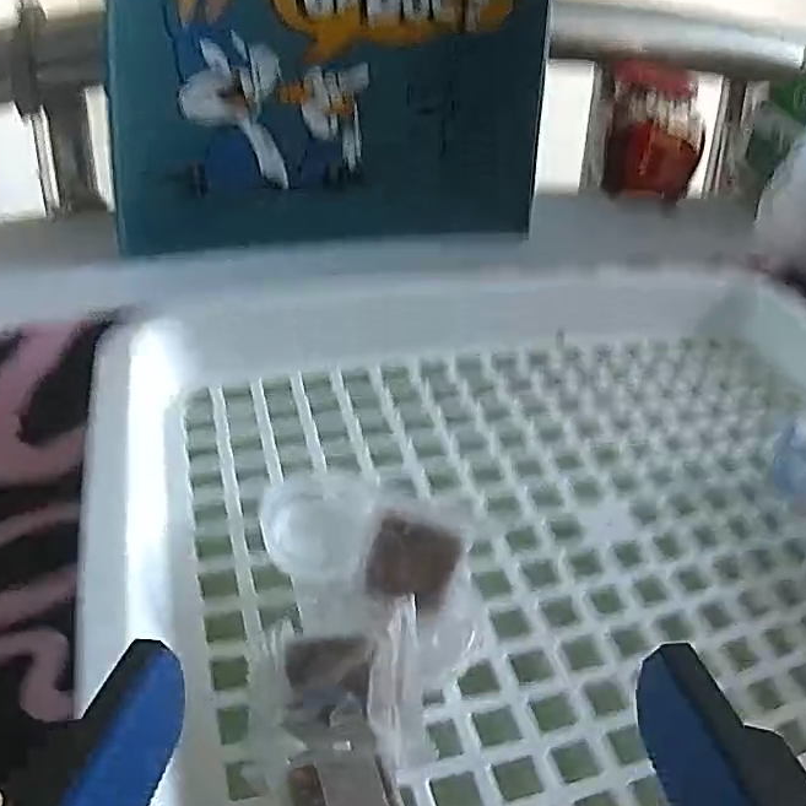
the brown snack seen at (411, 557) vs the white slotted tray farther = The white slotted tray
true width of the brown snack seen at (411, 557) = 0.9 inches
